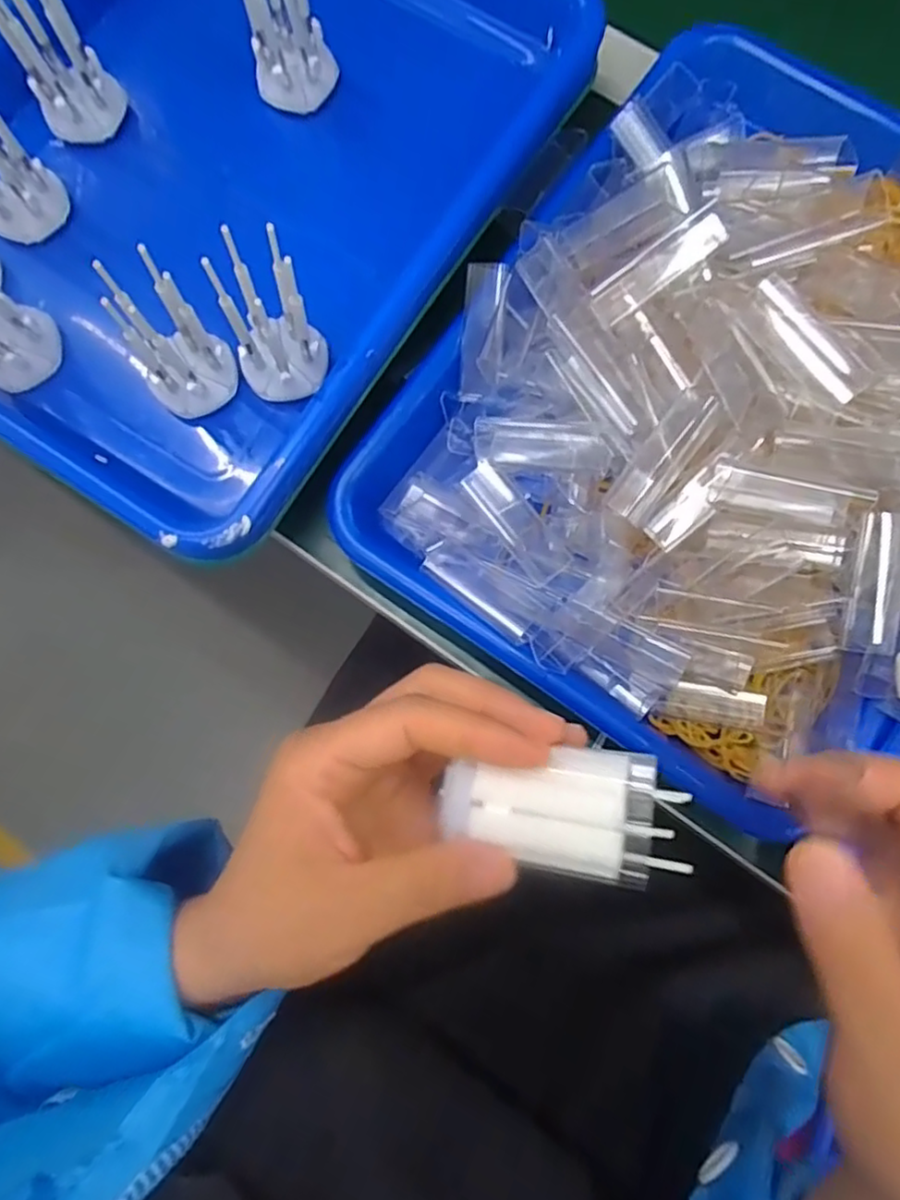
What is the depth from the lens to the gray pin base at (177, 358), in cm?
27.1
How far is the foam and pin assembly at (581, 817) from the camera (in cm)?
19.7
